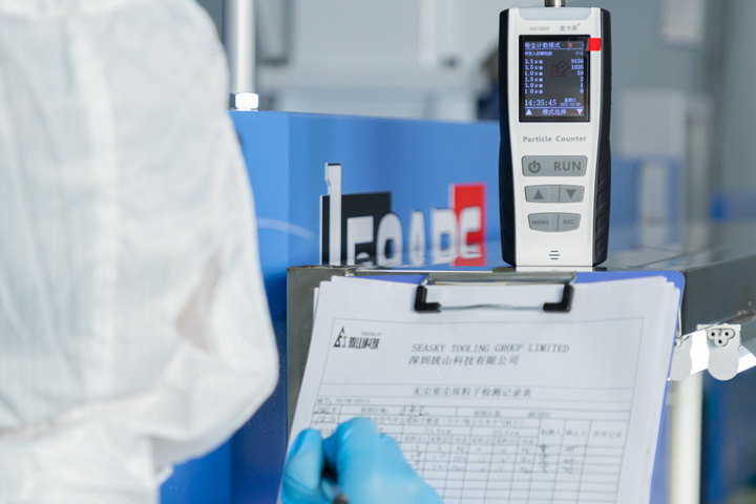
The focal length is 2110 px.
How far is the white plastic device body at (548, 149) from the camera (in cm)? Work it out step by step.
Edge pixels: (555, 0), (555, 265)
True span ≈ 17.2 cm
Span in the image = 265 - 0 = 265 px
Depth = focal length × true span / span in the image = 2110 × 17.2 / 265 = 137.0 cm
